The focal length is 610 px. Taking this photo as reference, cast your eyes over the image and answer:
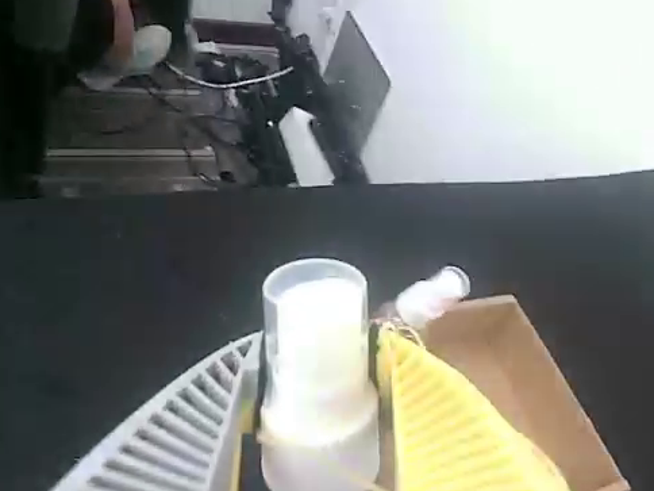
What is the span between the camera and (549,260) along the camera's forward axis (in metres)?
0.58

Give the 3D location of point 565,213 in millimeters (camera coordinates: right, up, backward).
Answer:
(248, 34, -631)

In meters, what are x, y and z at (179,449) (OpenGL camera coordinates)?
(-0.022, -0.030, -0.093)

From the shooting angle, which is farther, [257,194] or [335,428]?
[257,194]

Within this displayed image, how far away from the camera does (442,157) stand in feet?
3.65

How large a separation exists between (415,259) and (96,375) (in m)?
0.27

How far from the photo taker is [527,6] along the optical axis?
86.6cm

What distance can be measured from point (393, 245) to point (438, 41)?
0.66m

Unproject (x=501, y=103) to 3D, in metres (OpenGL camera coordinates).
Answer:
(0.274, 0.222, -0.947)

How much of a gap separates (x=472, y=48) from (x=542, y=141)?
0.714 feet

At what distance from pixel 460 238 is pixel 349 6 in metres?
0.96

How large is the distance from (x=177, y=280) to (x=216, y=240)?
50 mm

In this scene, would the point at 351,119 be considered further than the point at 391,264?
Yes

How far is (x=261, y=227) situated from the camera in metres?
0.51

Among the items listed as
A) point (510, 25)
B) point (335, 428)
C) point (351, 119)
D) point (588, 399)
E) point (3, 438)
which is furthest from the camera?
point (351, 119)

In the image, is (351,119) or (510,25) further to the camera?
(351,119)

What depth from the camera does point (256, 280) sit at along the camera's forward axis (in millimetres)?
478

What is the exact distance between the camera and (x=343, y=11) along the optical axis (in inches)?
53.94

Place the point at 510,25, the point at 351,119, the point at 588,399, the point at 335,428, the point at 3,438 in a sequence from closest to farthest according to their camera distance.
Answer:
1. the point at 335,428
2. the point at 3,438
3. the point at 588,399
4. the point at 510,25
5. the point at 351,119

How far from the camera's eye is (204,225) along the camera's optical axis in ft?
1.62

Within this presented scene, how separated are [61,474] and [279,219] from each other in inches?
9.86

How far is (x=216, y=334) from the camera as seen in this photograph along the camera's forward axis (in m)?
0.44

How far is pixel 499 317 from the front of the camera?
478mm
